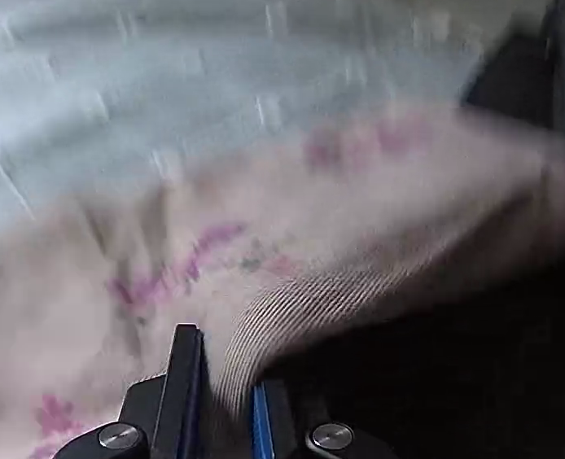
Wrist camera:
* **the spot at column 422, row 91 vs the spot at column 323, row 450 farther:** the spot at column 422, row 91
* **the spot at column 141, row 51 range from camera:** 32 cm
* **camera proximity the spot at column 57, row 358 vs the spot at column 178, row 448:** the spot at column 178, row 448
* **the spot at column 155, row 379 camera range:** 9 cm
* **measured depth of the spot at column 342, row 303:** 11 cm
